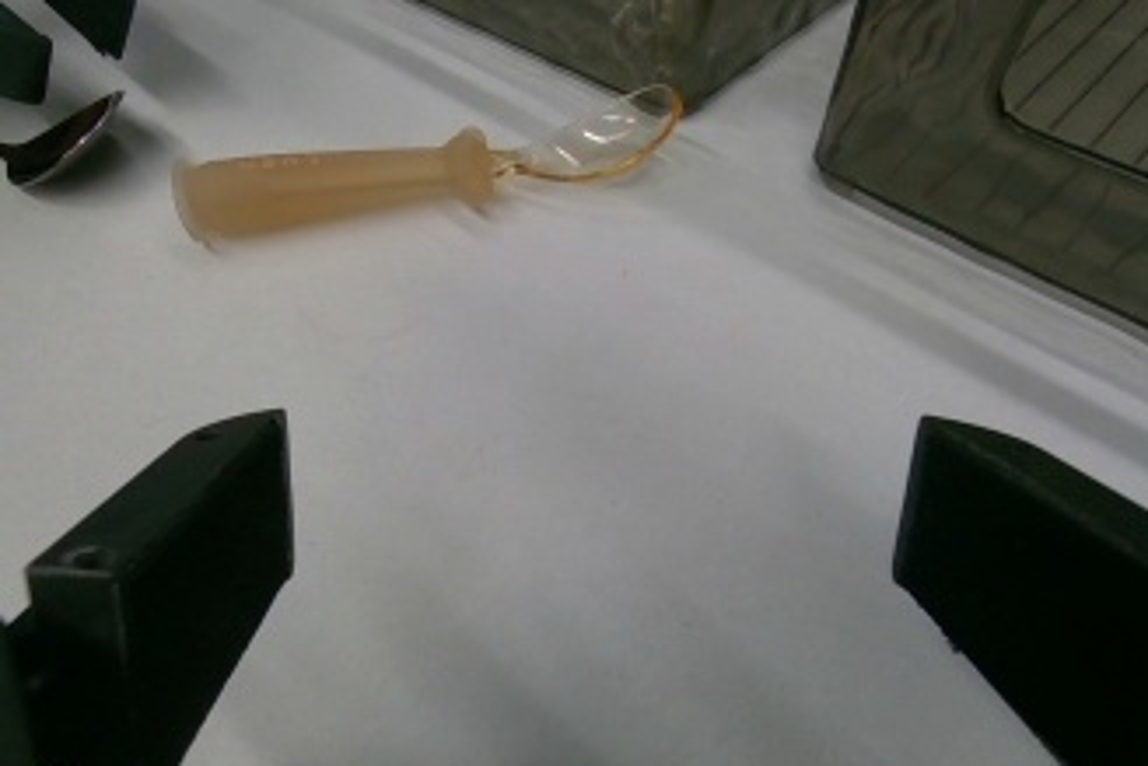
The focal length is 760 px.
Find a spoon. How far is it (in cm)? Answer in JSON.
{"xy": [47, 155], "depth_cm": 21.5}
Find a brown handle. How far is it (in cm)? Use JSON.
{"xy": [257, 194], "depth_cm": 19.0}
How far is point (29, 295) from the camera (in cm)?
19.4
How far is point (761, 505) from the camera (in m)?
0.142
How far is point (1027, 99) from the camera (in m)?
0.185
